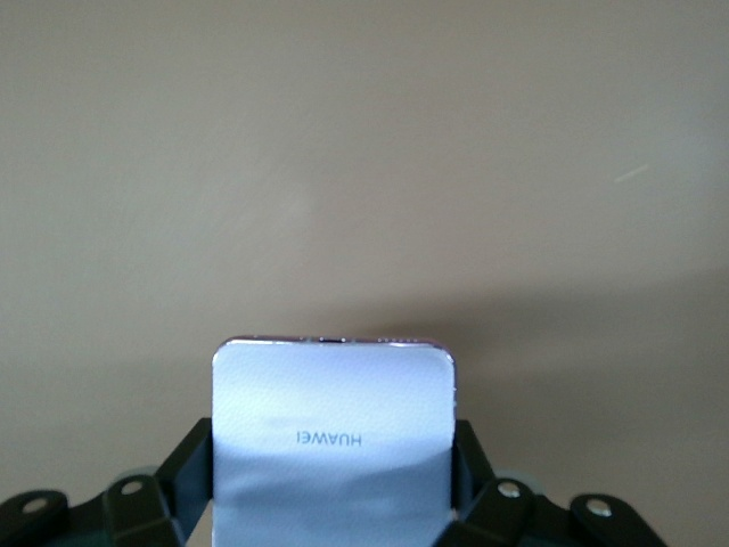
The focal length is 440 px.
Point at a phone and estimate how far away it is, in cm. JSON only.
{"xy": [333, 427], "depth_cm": 13.5}
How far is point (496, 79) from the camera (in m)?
0.263
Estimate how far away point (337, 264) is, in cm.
26.7
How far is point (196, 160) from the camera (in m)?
0.264
